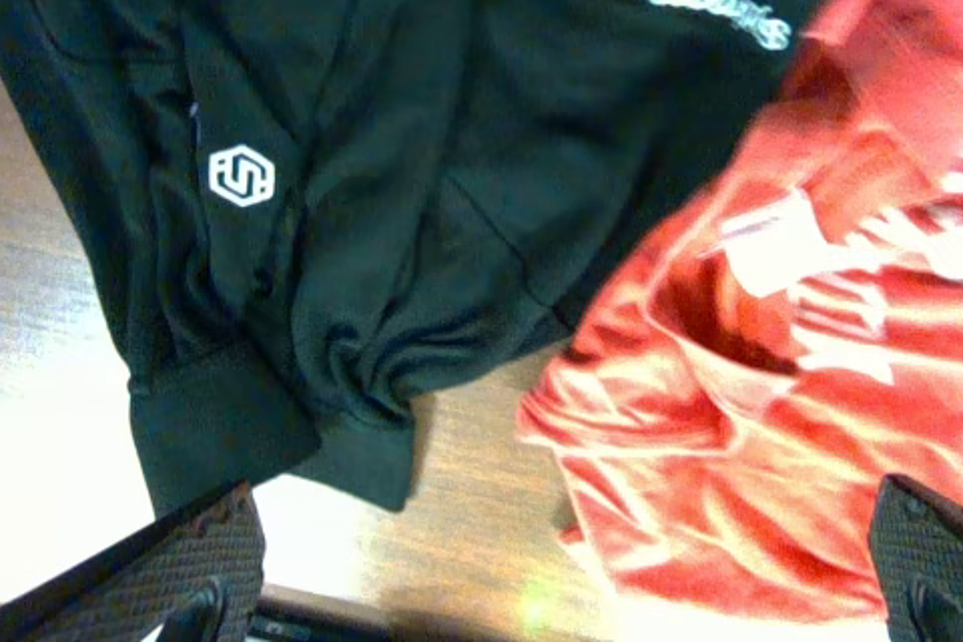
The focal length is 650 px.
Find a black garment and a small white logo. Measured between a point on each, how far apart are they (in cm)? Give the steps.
Black garment: pixel (492, 99), depth ≈ 23.1 cm
Small white logo: pixel (241, 171), depth ≈ 24.2 cm
Gap in the image plane ≈ 9.8 cm
Depth gap = 24.2 - 23.1 = 1.1 cm
Distance = √(gap in the image plane² + depth gap²) = √(9.8² + 1.1²) = 9.9 cm
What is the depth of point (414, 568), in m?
0.363
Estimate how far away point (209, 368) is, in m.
0.263
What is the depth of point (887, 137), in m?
0.211
